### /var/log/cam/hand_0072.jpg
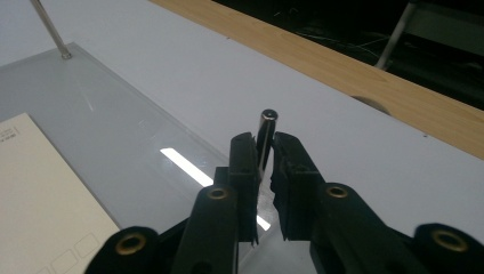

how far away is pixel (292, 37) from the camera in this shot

Estimated at 12.7 inches.

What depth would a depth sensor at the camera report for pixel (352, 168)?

Depth: 6.4 inches.

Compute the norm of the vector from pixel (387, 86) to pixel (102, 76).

I get 10.9 inches.

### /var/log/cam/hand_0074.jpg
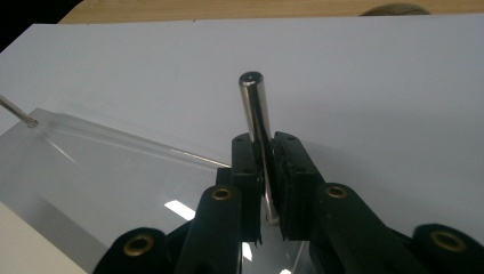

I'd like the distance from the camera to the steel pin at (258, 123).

Close to 3.2 inches.

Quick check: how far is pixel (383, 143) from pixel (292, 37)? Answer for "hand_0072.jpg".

Around 7.9 inches.

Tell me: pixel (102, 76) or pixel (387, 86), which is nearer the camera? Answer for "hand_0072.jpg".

Pixel (102, 76).

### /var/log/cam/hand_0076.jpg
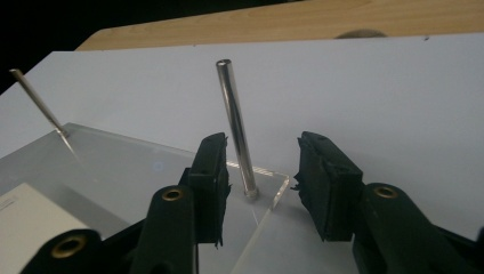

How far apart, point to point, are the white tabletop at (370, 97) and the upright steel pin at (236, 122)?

My estimate is 3.8 inches.

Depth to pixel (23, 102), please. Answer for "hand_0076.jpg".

14.4 inches, roughly.

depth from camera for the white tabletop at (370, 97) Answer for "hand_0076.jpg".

Depth: 5.6 inches.

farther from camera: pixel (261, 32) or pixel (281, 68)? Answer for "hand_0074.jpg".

That would be pixel (261, 32).

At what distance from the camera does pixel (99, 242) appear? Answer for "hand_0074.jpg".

Pixel (99, 242) sits about 5.1 inches away.

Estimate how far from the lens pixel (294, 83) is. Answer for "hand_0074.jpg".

Roughly 5.8 inches from the viewpoint.

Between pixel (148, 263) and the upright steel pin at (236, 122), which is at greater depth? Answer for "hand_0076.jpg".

That's the upright steel pin at (236, 122).

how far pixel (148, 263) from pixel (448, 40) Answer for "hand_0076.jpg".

Roughly 7.5 inches.

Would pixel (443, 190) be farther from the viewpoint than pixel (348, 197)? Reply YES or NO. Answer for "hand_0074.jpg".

YES

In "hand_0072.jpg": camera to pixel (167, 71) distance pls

Close to 8.7 inches.

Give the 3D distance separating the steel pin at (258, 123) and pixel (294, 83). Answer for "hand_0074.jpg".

About 2.9 inches.

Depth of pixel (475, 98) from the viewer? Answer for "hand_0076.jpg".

Somewhere near 4.7 inches.

